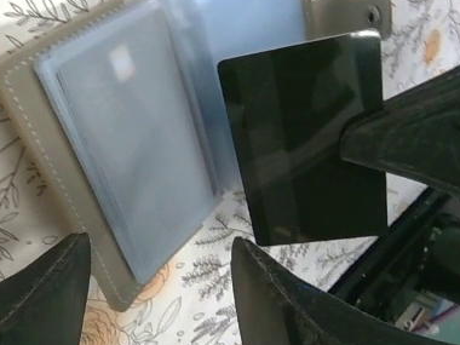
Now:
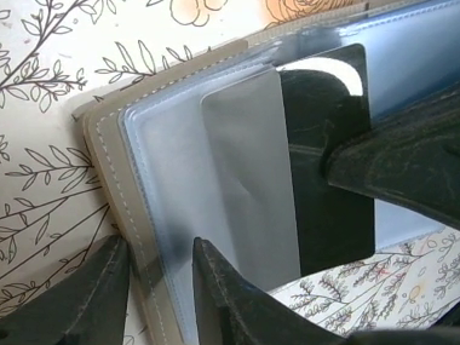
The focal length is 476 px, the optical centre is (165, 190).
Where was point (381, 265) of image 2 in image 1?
hidden
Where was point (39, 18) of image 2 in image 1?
out of view
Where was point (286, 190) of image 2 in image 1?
[183, 119]
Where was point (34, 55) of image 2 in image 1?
out of view
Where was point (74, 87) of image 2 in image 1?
out of view
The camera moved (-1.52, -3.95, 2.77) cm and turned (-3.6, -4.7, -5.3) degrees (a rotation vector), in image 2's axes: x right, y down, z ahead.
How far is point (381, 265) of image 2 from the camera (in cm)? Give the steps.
Match in image 1: hidden, so can't triangulate
Estimated depth ≈ 23.7 cm
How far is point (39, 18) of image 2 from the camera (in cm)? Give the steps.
Match in image 1: out of view, so can't triangulate
Estimated depth ≈ 11.3 cm
